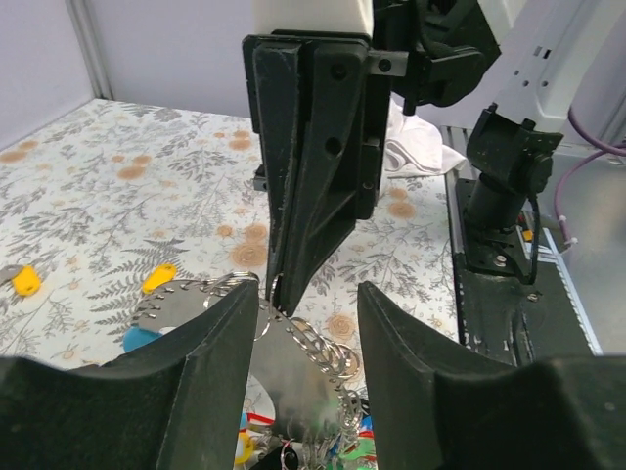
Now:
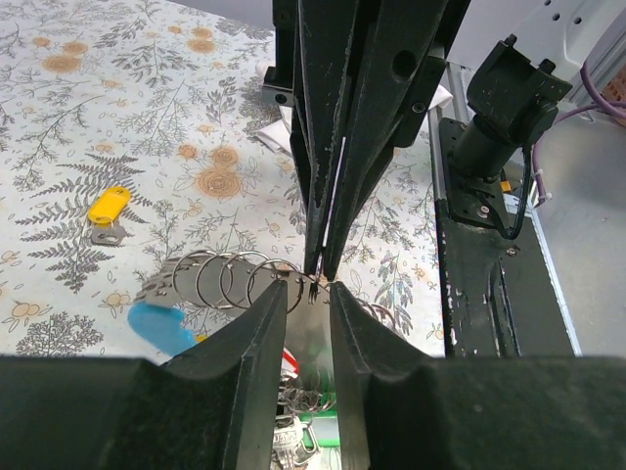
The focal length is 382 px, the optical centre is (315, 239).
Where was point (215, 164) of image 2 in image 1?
[247, 240]
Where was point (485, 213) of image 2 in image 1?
[502, 262]
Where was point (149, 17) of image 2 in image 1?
[199, 128]
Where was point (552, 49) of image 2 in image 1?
[529, 109]
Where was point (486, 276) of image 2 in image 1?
[507, 323]
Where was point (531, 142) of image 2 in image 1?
[535, 191]
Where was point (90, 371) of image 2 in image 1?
on the gripper
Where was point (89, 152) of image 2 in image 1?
[146, 238]
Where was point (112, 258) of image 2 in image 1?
hidden
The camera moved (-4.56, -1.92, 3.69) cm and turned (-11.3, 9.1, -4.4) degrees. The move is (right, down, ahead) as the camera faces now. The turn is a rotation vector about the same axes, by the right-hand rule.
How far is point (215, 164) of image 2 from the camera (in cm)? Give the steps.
In image 1: (247, 240)
Lens distortion: small
Without the rotation = (247, 240) rotated by (11.3, -9.1, 4.4) degrees = (183, 154)
Shift in x = 183 - 215 = -32 px
Pixels from centre = 183 - 315 = -132 px
Depth = (focal length × move right - pixels from centre × move ahead) / shift = (382 × (-4.56) - (-132) × 3.69) / (-32) = (-1741.92 - (-487.08)) / (-32) = -1254.84 / (-32) = 39.2 cm
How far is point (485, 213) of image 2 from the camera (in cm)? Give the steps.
In image 1: (502, 262)
Lens distortion: small
Without the rotation = (502, 262) rotated by (11.3, -9.1, 4.4) degrees = (433, 198)
Shift in x = 433 - 485 = -52 px
Pixels from centre = 433 - 315 = 118 px
Depth = (focal length × move right - pixels from centre × move ahead) / shift = (382 × (-4.56) - 118 × 3.69) / (-52) = (-1741.92 - 435.42) / (-52) = -2177.34 / (-52) = 41.9 cm
